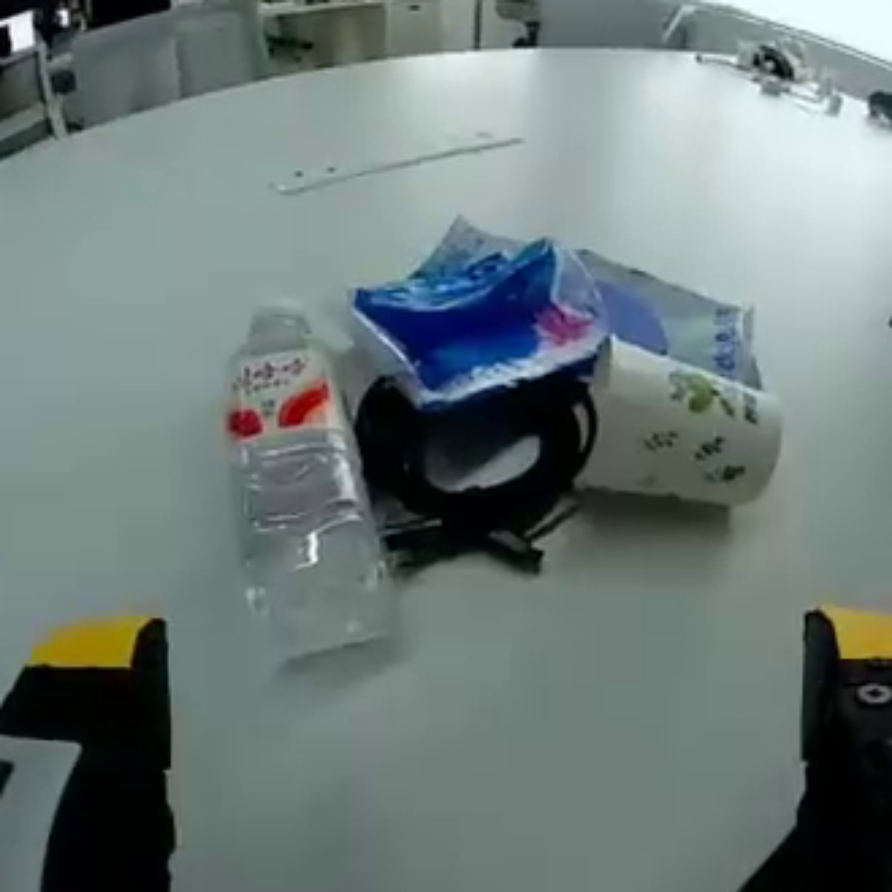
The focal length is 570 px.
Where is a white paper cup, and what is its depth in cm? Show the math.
Pixel: (687, 432)
Endpoints: (674, 495), (694, 369)
Apparent span = √((694 - 674)² + (495 - 369)²) = 128 px
True span ≈ 5.2 cm
Depth = focal length × true span / apparent span = 570 × 5.2 / 128 = 23.2 cm
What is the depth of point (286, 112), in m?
0.726
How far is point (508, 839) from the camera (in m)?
0.140
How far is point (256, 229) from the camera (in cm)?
44.0
